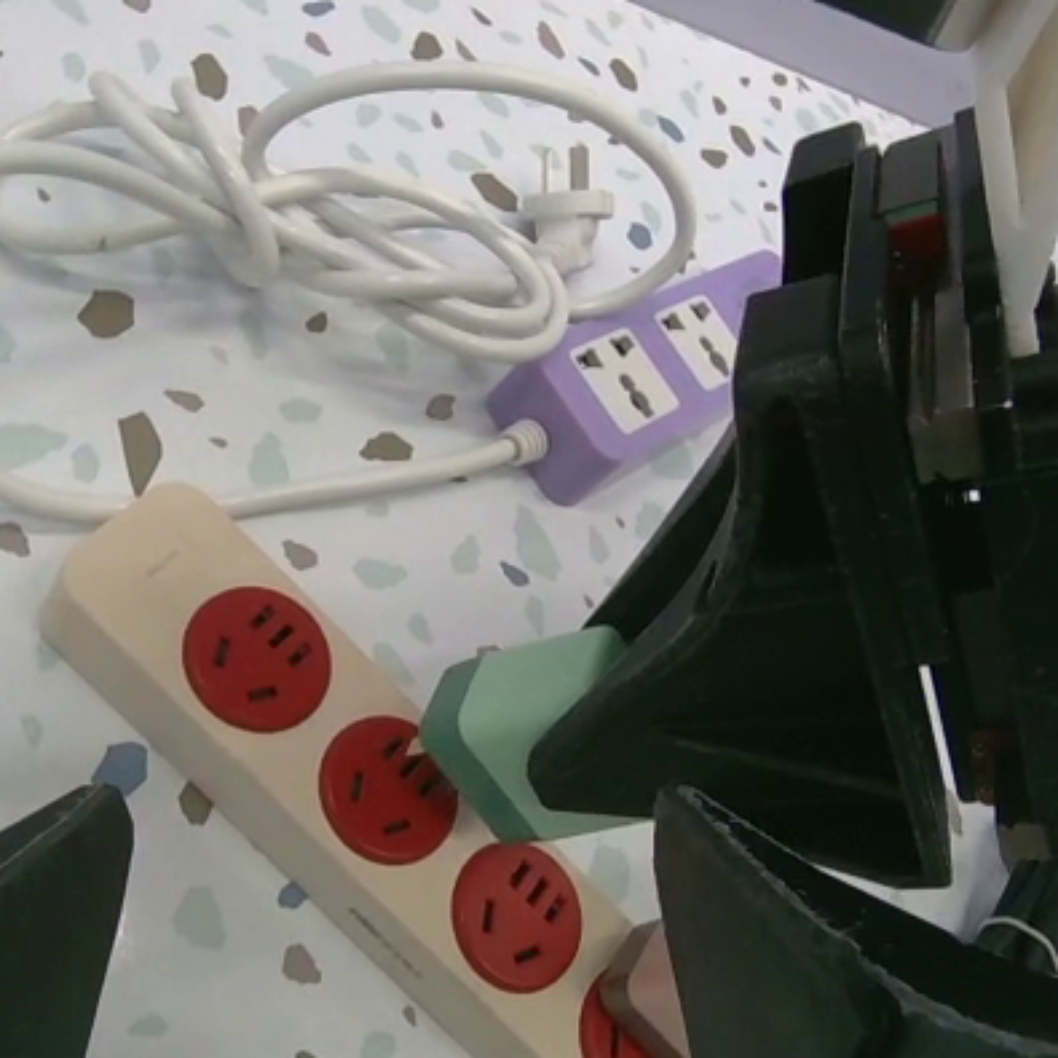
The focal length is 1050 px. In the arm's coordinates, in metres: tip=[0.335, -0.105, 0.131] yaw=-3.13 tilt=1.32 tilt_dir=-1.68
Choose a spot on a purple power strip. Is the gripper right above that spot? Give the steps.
Purple power strip: pixel (633, 381)
Going straight down, the gripper lands at: (180, 941)
Error right in the picture ≈ 0.125 m
Error up in the picture ≈ 0.188 m
Picture right, in the arm's axes = (cos(yaw), sin(yaw)) = (cos(-3.13), sin(-3.13)) = (-1.000, -0.012)
Picture up, in the arm's axes = (-sin(yaw), cos(yaw)) = (0.012, -1.000)
Move = error right × picture right + error up × picture up = 0.125 × (-1.000, -0.012) + 0.188 × (0.012, -1.000) = (-0.123, -0.190) m
New position = tip + move = (0.335, -0.105) + (-0.123, -0.190) = (0.212, -0.295) m
Length of the move = √((-0.123)² + (-0.190)²) = 0.226 m
Lined up (within 0.02 m)? 0.226 ≥ 0.02, so no
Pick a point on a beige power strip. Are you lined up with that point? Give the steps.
Beige power strip: pixel (180, 622)
Going straight down, the gripper lands at: (180, 941)
Error right in the picture ≈ -0.014 m
Error up in the picture ≈ 0.067 m
Picture right, in the arm's axes = (cos(yaw), sin(yaw)) = (cos(-3.13), sin(-3.13)) = (-1.000, -0.012)
Picture up, in the arm's axes = (-sin(yaw), cos(yaw)) = (0.012, -1.000)
Move = error right × picture right + error up × picture up = -0.014 × (-1.000, -0.012) + 0.067 × (0.012, -1.000) = (0.015, -0.067) m
New position = tip + move = (0.335, -0.105) + (0.015, -0.067) = (0.350, -0.172) m
Length of the move = √(0.015² + (-0.067)²) = 0.069 m
Lined up (within 0.02 m)? 0.069 ≥ 0.02, so no
